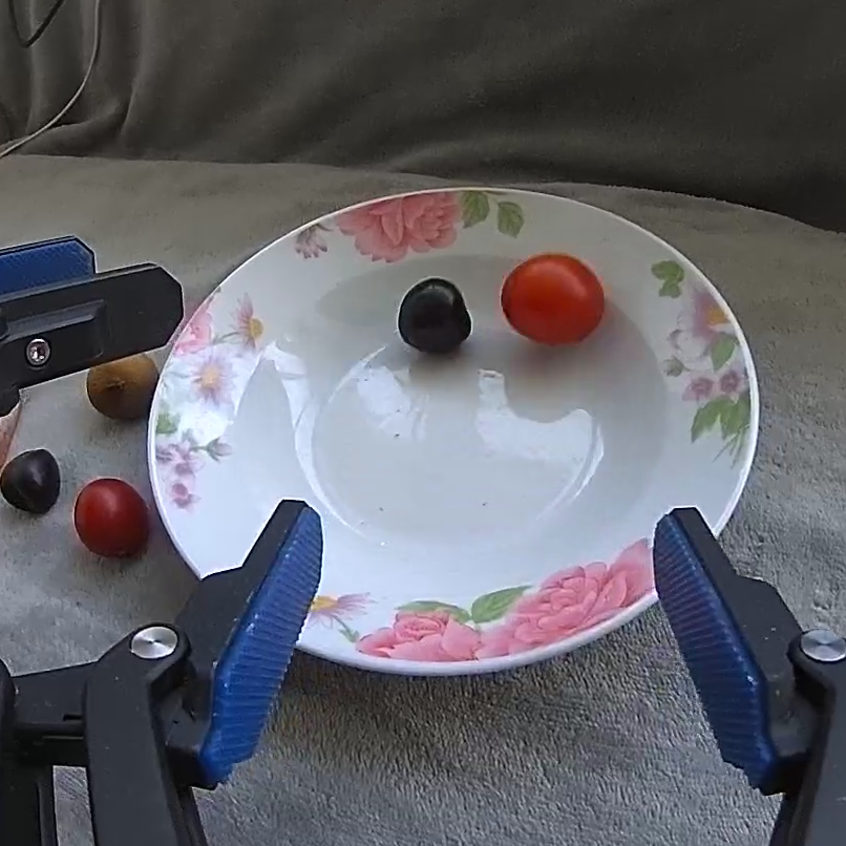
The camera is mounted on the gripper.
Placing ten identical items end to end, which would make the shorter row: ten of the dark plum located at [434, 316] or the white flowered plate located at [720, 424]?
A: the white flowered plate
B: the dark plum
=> B
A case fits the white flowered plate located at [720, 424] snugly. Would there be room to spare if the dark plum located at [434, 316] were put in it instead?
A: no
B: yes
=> B
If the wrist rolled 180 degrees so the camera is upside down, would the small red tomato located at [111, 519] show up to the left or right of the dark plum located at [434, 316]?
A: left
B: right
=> B
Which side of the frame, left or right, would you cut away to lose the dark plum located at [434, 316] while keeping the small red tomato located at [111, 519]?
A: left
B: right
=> B
